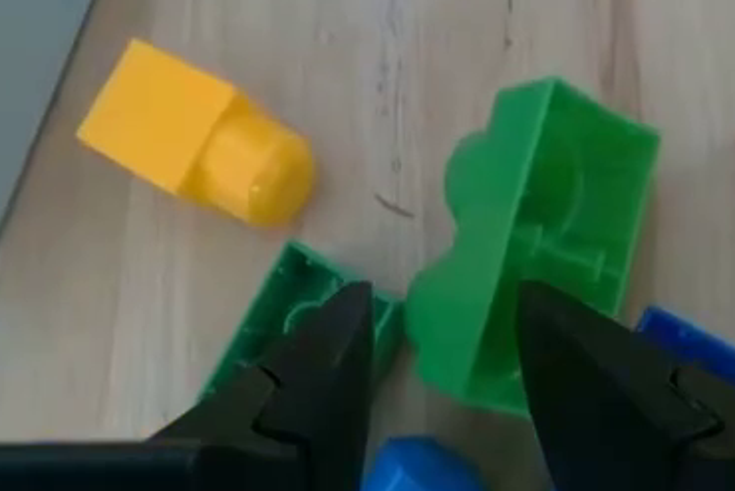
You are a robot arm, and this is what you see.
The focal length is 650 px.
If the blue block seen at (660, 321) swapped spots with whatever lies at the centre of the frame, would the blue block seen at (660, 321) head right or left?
Left
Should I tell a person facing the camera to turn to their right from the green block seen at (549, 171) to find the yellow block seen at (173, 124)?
Yes
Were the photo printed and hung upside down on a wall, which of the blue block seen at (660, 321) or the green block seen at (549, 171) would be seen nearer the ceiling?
The blue block
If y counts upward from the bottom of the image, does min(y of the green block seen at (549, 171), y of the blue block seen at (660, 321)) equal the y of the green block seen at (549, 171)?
No
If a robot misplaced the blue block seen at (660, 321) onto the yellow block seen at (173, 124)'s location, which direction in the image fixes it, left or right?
Right
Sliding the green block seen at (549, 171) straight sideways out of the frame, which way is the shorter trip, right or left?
Right
